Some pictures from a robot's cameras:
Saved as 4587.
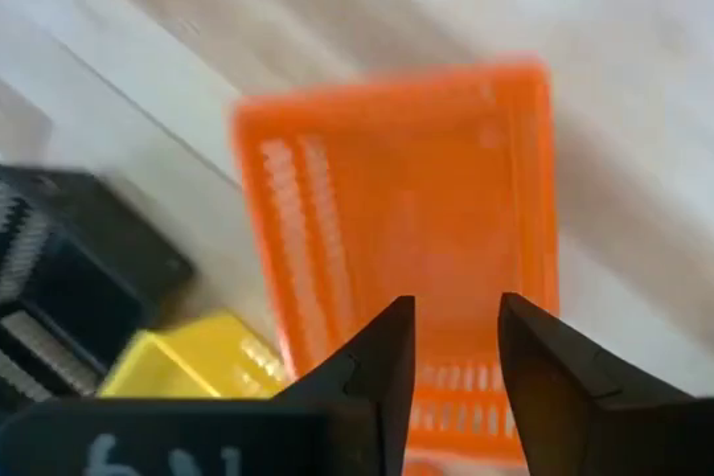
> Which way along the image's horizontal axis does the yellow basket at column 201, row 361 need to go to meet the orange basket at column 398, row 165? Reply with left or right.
right
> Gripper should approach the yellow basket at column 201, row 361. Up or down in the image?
down
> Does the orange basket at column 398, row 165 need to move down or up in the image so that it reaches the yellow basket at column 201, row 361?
down
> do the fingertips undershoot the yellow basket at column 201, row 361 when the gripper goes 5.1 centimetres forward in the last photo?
yes
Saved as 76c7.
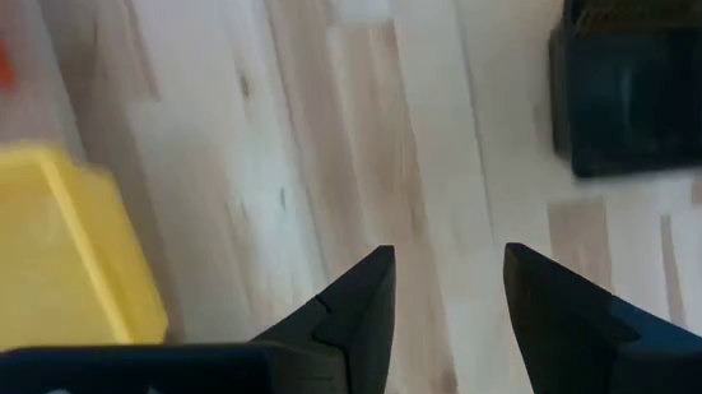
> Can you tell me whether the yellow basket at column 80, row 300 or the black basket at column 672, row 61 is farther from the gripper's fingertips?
the black basket
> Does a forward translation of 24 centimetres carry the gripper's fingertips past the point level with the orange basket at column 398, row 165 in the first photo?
yes
